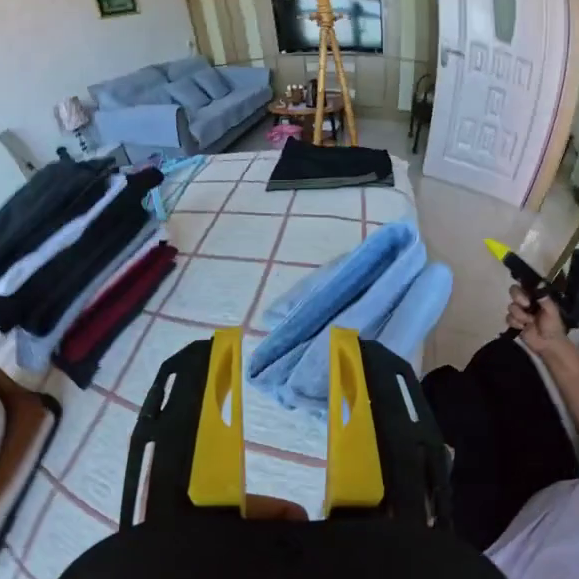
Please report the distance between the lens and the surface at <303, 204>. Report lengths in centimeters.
85.9
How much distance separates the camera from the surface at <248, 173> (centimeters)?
106.4
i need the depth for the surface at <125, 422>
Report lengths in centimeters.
42.9
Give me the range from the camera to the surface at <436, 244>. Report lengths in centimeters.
177.3
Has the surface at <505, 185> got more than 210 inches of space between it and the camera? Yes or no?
no
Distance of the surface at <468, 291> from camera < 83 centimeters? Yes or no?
no
